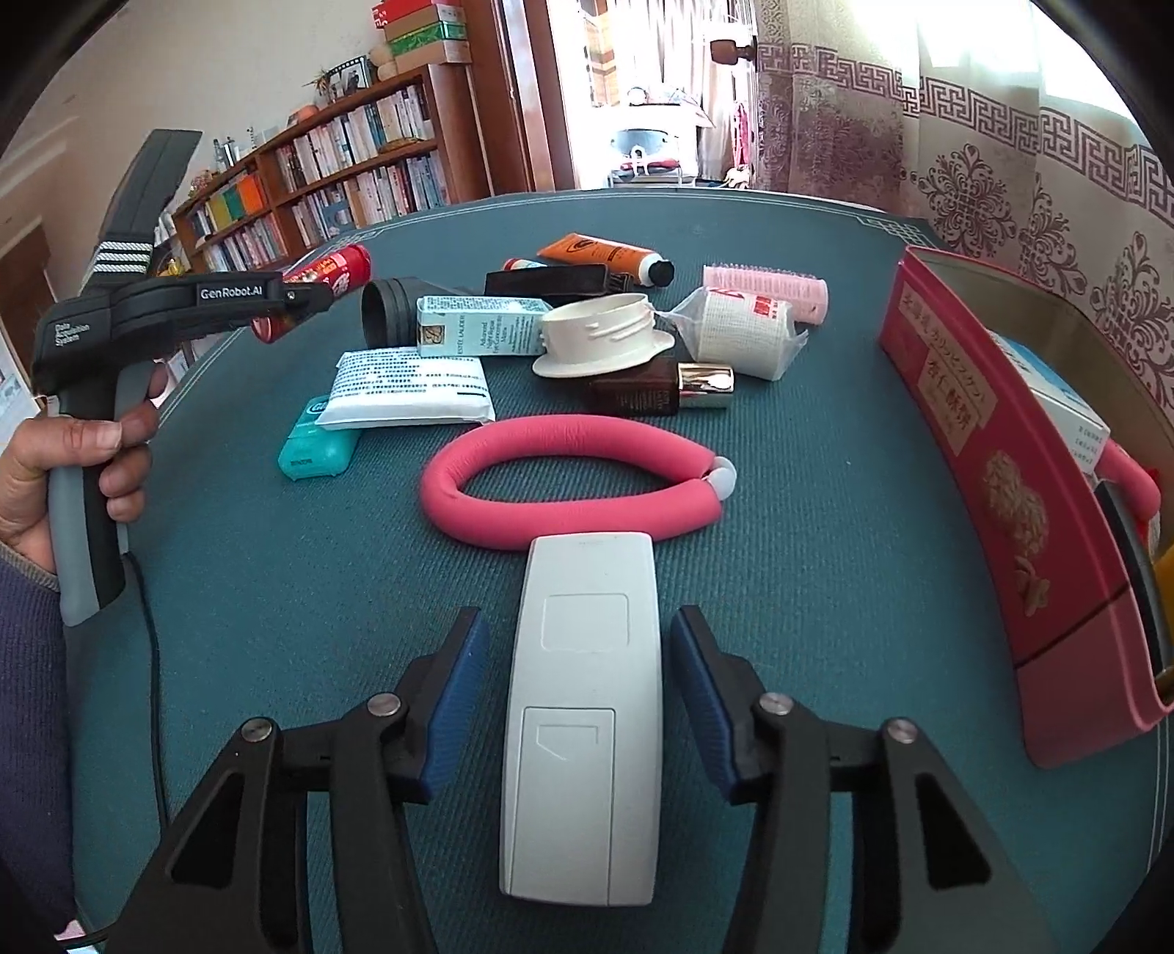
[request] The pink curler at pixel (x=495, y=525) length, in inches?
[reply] 4.2
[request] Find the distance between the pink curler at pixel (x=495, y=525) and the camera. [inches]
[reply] 5.6
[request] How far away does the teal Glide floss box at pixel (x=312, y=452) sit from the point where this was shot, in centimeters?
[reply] 18.0
